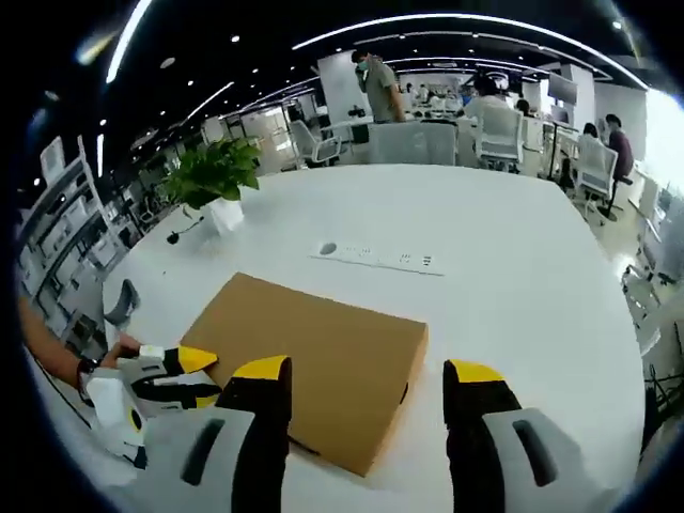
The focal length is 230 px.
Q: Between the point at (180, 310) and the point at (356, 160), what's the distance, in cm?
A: 372.4 cm.
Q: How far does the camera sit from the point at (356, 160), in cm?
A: 362.1 cm.
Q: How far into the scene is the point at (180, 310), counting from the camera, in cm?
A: 41.8 cm.
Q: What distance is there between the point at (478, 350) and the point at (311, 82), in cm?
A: 615.9 cm.
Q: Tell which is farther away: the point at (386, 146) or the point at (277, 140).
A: The point at (277, 140).
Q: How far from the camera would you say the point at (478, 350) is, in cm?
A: 26.0 cm.
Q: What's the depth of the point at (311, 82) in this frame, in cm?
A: 422.1 cm.
